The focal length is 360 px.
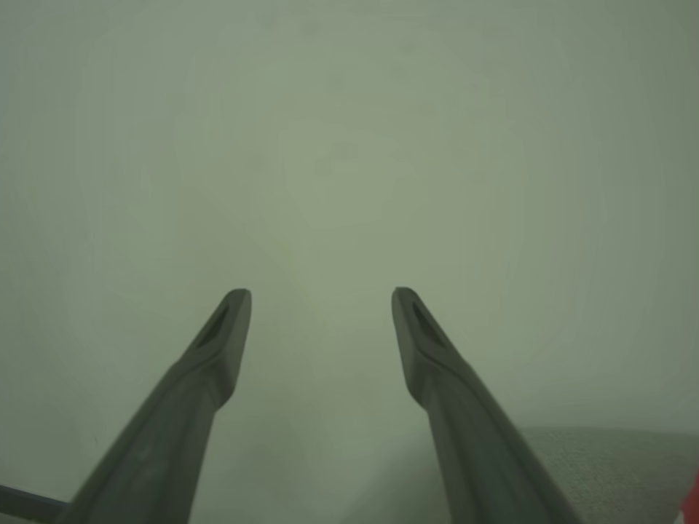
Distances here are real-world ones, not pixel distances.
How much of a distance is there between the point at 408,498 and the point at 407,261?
0.268 meters

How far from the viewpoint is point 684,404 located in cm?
30.8

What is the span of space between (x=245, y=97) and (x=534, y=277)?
0.901 feet

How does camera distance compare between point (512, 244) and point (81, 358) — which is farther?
point (81, 358)

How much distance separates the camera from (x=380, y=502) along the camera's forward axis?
37.4 centimetres

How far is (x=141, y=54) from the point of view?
286 mm

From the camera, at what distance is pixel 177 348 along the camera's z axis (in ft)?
1.142

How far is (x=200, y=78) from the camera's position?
11.24 inches

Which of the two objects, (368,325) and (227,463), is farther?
(227,463)

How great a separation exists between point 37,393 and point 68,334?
105 millimetres

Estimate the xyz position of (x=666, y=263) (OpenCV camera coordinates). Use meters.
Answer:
(0.249, 0.001, 0.281)

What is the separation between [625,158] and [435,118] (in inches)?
5.55

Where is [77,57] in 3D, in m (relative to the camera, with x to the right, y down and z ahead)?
(-0.227, -0.171, 0.291)

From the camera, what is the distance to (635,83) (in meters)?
0.253

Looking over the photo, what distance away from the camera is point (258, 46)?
0.276 meters

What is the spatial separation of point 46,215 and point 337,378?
32.2cm

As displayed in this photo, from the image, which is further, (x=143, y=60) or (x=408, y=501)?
(x=408, y=501)

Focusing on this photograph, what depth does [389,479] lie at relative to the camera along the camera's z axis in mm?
364

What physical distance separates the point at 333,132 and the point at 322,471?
13.43 inches

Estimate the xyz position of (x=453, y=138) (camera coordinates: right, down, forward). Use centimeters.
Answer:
(7.8, -9.3, 27.7)

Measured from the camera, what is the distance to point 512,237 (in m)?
0.290
